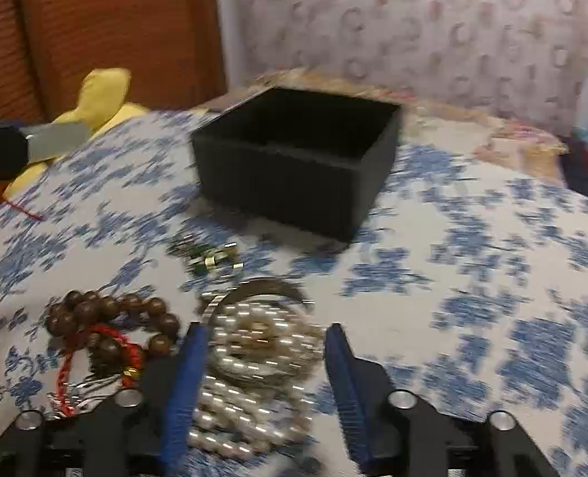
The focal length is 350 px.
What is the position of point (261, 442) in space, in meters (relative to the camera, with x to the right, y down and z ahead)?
(-0.012, 0.084, 0.124)

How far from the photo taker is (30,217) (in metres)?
0.270

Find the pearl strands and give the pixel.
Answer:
(249,374)

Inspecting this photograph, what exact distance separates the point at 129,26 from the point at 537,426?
1.238 meters

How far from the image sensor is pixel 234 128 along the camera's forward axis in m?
0.277

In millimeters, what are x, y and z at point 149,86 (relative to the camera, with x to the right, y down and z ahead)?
(-484, -528, 1032)

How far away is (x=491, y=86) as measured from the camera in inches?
64.57

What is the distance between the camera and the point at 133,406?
6.5 cm

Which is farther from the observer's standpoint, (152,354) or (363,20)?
(363,20)

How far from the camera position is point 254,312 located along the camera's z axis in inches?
6.55

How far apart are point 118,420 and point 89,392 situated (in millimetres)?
112

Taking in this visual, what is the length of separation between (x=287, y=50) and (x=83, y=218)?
2.142m

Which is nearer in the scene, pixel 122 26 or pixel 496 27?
pixel 122 26

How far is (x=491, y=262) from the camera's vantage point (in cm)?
20.6

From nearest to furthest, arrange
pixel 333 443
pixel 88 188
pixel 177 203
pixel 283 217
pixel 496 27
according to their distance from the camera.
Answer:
pixel 333 443 < pixel 283 217 < pixel 177 203 < pixel 88 188 < pixel 496 27

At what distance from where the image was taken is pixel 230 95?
1.256 metres

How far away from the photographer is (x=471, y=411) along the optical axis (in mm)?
134
